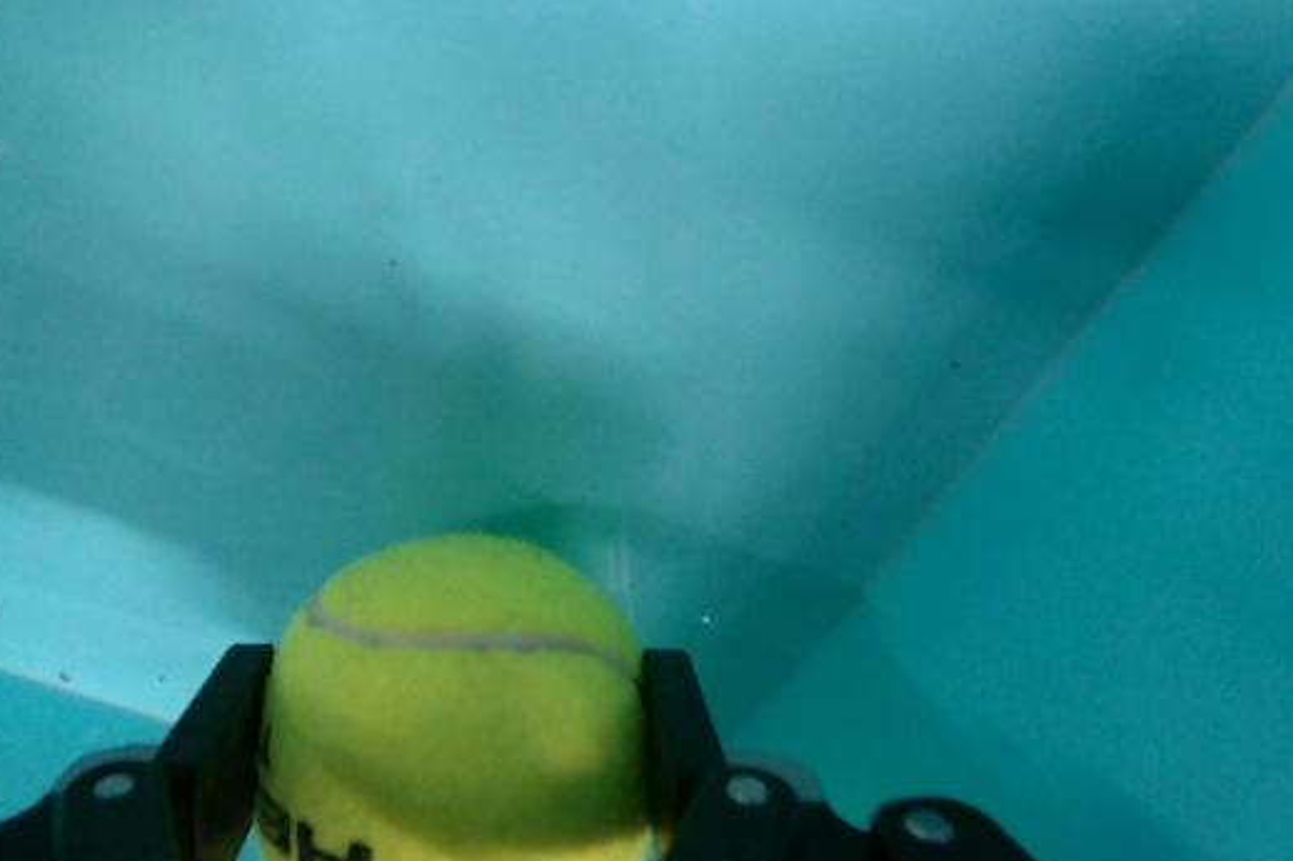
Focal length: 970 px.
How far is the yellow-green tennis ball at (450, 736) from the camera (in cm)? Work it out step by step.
Physical size ≈ 5.3 cm
Edge pixels: (263, 736), (642, 736)
Size in pixels = 642 - 263 = 379 px
Depth = focal length * physical size / size in pixels = 970 * 5.3 / 379 = 13.6 cm
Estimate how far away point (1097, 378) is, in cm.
14.6
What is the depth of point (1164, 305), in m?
0.14
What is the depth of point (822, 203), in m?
0.15
